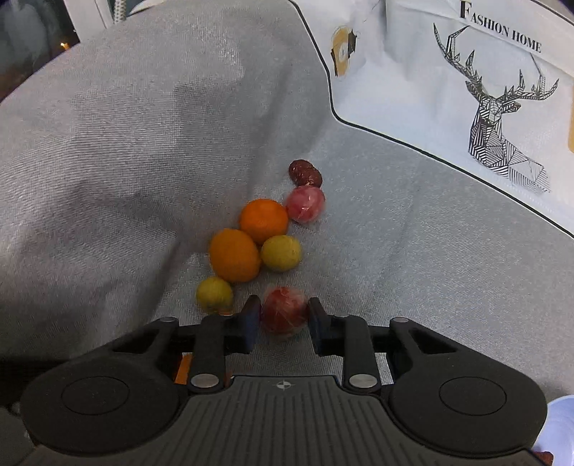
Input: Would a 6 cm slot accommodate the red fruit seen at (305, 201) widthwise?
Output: yes
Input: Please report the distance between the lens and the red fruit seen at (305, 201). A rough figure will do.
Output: roughly 8 in
